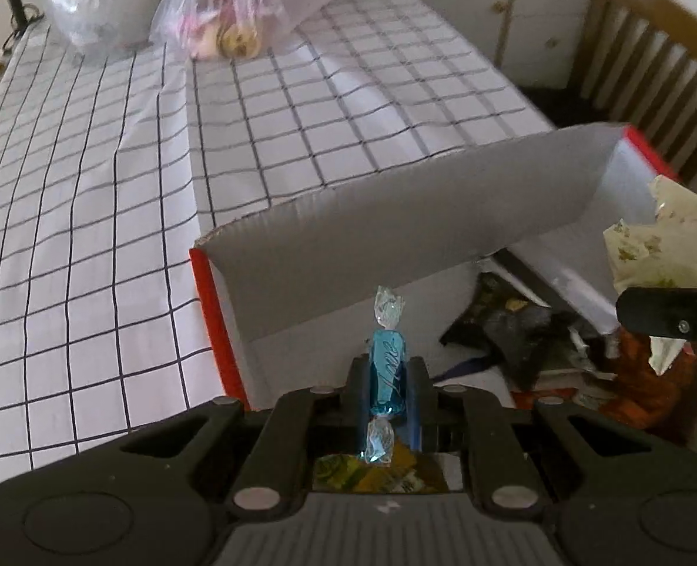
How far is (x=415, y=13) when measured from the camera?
1.673 ft

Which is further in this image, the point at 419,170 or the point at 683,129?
the point at 683,129

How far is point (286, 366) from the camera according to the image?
27.5 centimetres

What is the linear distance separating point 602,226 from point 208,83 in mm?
421

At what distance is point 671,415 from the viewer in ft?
0.581

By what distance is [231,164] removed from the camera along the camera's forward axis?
36.3cm

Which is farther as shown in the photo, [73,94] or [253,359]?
[73,94]

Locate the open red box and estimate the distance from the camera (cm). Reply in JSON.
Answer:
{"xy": [214, 335], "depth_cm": 17.5}

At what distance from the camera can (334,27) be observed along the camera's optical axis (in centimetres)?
49.3

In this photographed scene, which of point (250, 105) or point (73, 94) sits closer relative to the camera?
point (250, 105)

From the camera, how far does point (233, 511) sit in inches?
2.30

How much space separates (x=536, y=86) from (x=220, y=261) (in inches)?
39.79

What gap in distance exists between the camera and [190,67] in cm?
45.3

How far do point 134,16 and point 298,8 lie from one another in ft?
0.761

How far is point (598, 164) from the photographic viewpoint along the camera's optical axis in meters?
0.264

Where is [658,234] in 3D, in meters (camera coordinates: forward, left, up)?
(0.147, -0.127, 0.019)

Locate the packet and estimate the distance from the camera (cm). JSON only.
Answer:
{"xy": [673, 241], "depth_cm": 14.3}

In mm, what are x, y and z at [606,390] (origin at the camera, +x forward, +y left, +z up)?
(221, -150, -65)

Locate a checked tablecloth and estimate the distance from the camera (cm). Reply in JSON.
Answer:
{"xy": [97, 200], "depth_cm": 35.5}

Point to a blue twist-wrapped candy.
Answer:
[388,377]

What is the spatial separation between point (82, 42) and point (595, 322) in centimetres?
67.2
